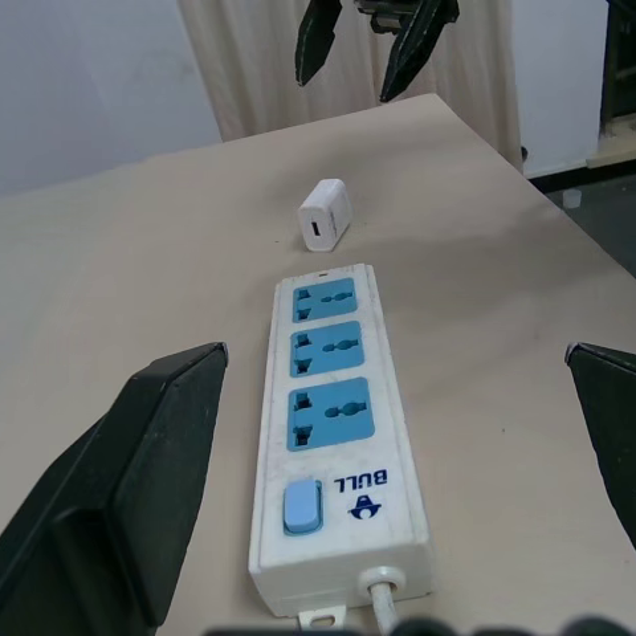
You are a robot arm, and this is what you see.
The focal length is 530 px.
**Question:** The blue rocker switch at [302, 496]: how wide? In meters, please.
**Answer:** Around 0.012 meters.

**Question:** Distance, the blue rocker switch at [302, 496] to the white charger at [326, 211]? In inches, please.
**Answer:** Around 9.0 inches.

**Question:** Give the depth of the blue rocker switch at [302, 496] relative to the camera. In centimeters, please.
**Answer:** Around 16.2 centimeters.

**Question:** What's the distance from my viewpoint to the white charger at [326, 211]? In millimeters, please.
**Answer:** Around 352 millimeters.

